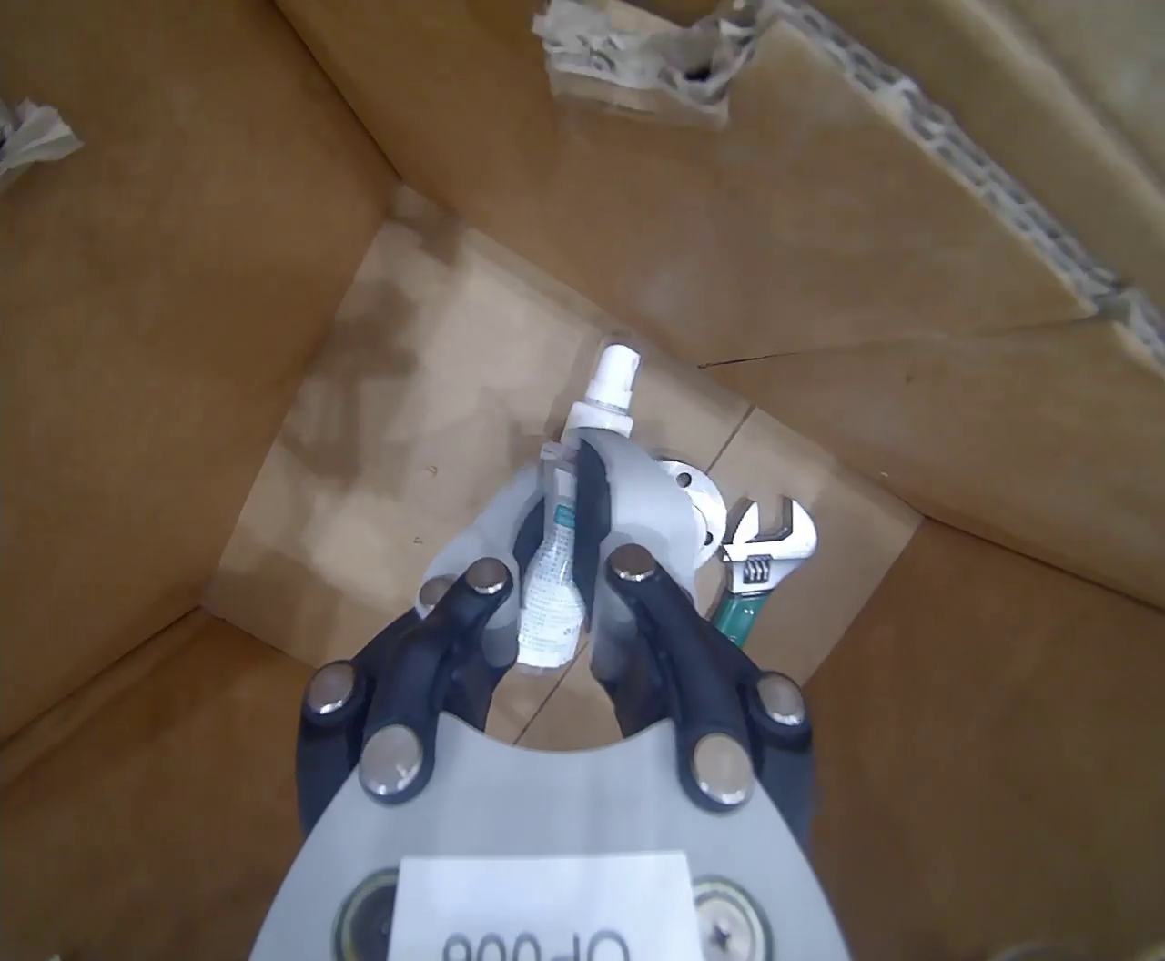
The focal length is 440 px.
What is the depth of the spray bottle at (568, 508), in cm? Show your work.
Actual size ≈ 12.8 cm
Endpoints: (529, 667), (610, 345)
Size in pixels = √((610 - 529)² + (667 - 345)²) = 332 px
Depth = focal length · actual size / size in pixels = 440 · 12.8 / 332 = 17.0 cm
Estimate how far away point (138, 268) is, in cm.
9.2
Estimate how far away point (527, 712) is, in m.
0.225
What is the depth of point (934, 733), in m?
0.157
